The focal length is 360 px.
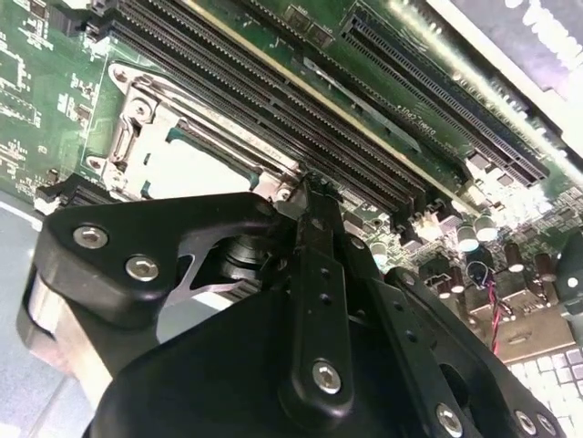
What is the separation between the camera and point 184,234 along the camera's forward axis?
0.08 meters

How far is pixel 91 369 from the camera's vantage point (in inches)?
2.53

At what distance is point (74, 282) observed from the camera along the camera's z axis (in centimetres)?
6.6

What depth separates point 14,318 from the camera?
0.18 metres

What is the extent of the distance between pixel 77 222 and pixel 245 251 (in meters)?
0.05

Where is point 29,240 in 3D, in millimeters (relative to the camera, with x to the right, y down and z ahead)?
(-147, 13, 202)

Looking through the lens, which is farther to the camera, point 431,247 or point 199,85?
point 431,247

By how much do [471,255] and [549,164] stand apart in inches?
2.18

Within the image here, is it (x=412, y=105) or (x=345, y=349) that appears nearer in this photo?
(x=345, y=349)

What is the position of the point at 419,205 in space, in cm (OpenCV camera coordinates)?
(5.3, -0.5, 14.8)

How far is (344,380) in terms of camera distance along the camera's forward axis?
6.3 cm

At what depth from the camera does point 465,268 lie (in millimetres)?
181

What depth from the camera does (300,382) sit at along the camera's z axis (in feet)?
0.20

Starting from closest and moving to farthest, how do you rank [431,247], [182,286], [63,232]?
[63,232] → [182,286] → [431,247]

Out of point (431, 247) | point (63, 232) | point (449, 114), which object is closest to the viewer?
point (63, 232)

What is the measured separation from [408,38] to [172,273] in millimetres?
98

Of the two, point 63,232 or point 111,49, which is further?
point 111,49

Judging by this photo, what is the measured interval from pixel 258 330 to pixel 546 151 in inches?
4.86

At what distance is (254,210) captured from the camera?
0.11 m

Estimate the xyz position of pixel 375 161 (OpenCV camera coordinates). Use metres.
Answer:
(0.035, -0.022, 0.146)

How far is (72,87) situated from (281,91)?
89mm

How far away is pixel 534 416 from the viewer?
0.08 metres

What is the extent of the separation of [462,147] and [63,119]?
0.17m
